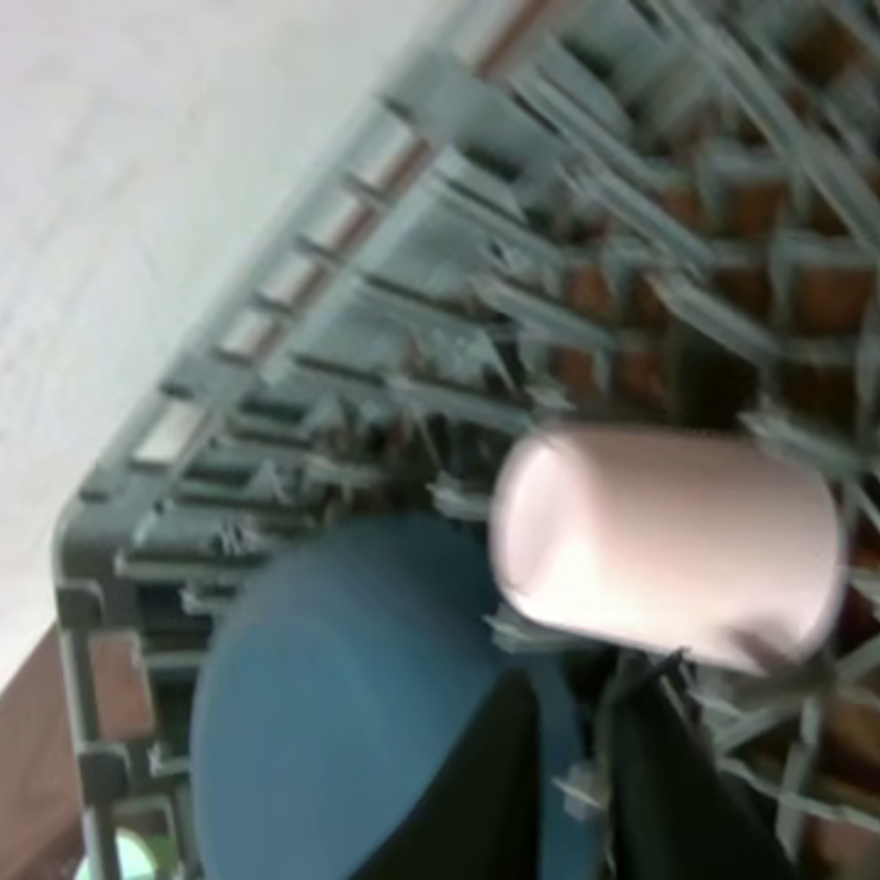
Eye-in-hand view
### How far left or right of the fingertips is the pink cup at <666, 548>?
right by 2.7 cm

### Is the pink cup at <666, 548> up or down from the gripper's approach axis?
down

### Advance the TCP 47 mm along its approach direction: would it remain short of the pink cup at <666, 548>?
yes

